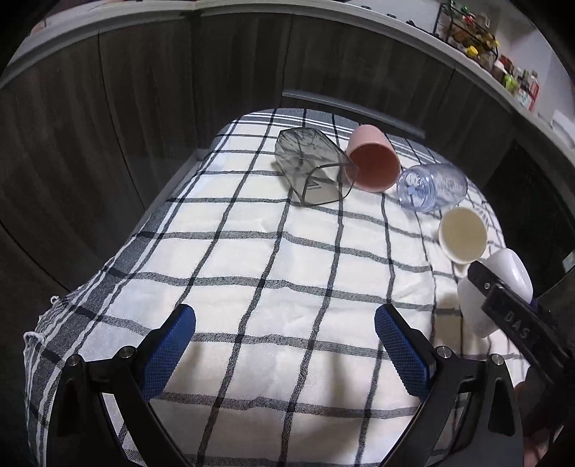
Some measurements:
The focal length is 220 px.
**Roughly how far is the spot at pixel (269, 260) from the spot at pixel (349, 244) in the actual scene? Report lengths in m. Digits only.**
0.08

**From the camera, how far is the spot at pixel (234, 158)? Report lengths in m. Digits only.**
0.28

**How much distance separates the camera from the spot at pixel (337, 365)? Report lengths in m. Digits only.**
0.15

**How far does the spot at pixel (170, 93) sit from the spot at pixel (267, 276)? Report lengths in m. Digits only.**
0.79

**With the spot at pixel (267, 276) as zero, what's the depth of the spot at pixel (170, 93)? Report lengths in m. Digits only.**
0.38

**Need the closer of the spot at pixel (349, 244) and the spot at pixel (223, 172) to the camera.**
spot at pixel (349, 244)

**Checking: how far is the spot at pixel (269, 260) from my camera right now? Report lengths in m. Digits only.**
0.19

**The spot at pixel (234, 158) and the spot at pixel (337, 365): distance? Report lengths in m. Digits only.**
0.27

